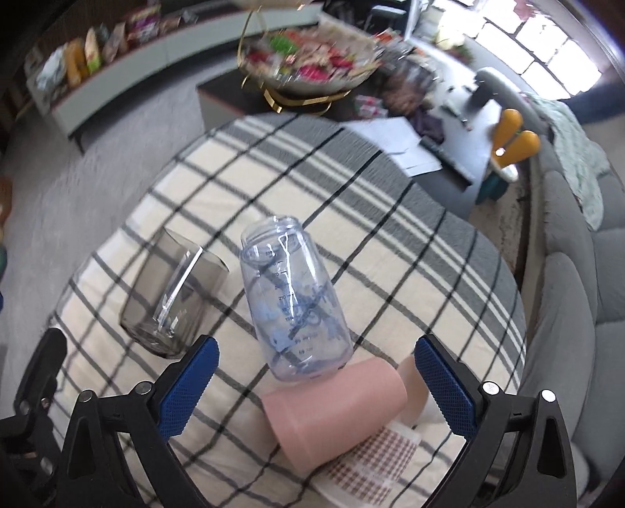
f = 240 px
> Depth estimate for point <231, 335>, please. Report lengths in inches.
8.1 in
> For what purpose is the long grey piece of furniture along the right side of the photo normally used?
It is normally used for sitting or reclining.
> Of the pink cup at <336, 410> and point <328, 149>, which lies nearer to the camera?
the pink cup at <336, 410>
> How far into the scene is point <183, 84>, counting from the camera, in inches?
36.9 in
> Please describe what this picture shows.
A gripper with blue pads is positioned over a round table with a checked cloth, on which lie a clear bottle, a tinted transparent cup and a pink cup, with a grey sofa and a cluttered dark table nearby.
